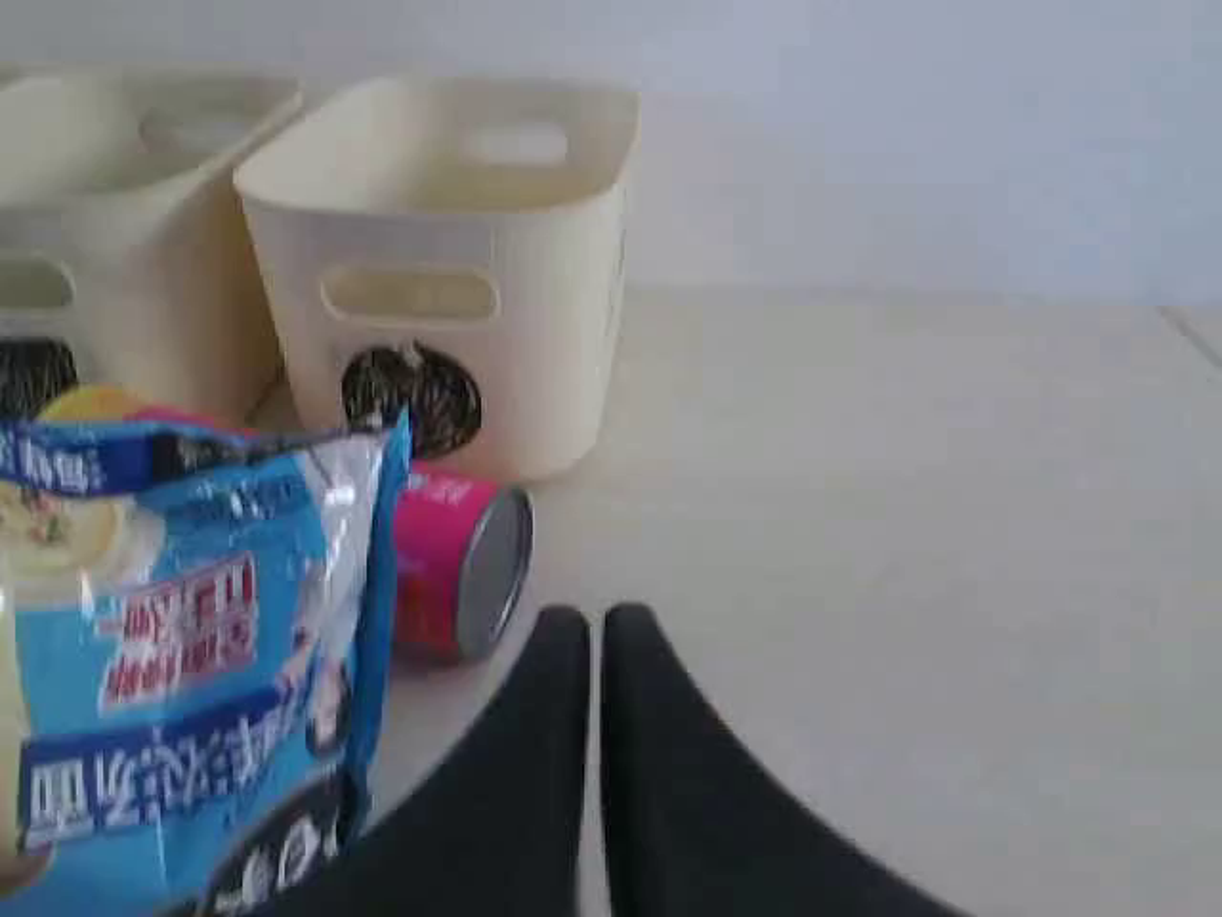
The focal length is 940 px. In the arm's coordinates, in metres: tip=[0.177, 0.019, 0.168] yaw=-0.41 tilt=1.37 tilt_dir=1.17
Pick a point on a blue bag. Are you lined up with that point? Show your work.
Blue bag: at (180, 650)
Where the gripper would land if lowered vertically: below the picture
Error right in the picture ≈ -0.107 m
Error up in the picture ≈ 0.089 m
Picture right, in the arm's axes = (cos(yaw), sin(yaw)) = (cos(-0.41), sin(-0.41)) = (0.917, -0.399)
Picture up, in the arm's axes = (-sin(yaw), cos(yaw)) = (0.399, 0.917)
Move = error right * picture right + error up * picture up = -0.107 * (0.917, -0.399) + 0.089 * (0.399, 0.917) = (-0.063, 0.124) m
Goal = tip + move = (0.177, 0.019) + (-0.063, 0.124) = (0.114, 0.143) m
Length of the move = sqrt((-0.063)^2 + 0.124^2) = 0.139 m
Lined up (within 0.02 m)? 0.139 >= 0.02, so no
